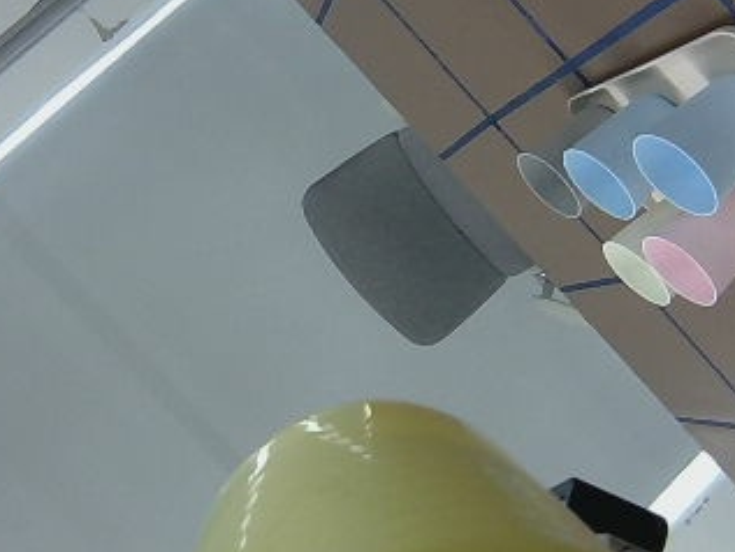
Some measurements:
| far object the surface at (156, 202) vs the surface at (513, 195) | The surface at (156, 202) |
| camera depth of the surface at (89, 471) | 2.40 m |
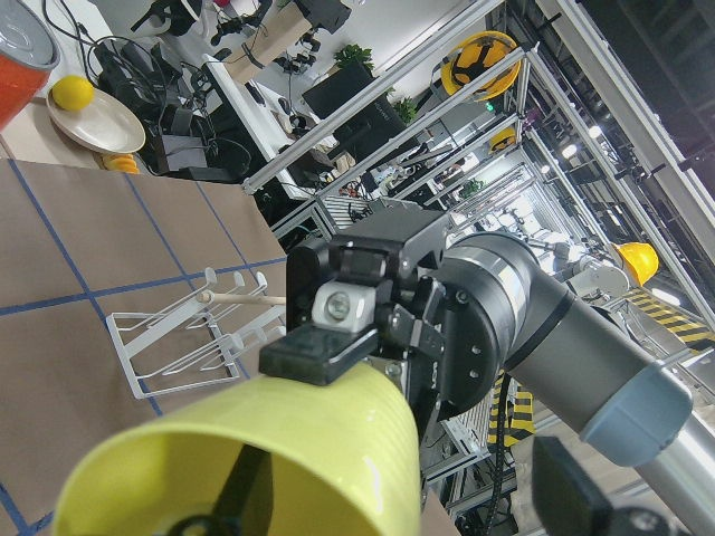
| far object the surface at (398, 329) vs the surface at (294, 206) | The surface at (294, 206) |
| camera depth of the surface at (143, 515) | 0.13 m |
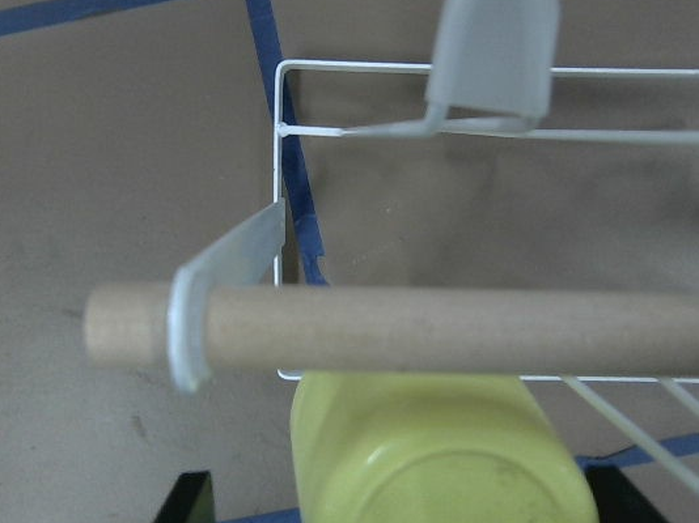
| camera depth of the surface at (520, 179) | 0.26 m |
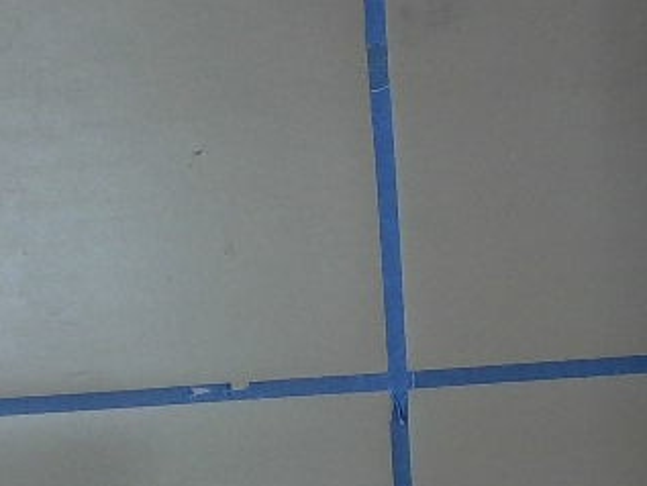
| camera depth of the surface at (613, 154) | 0.47 m |
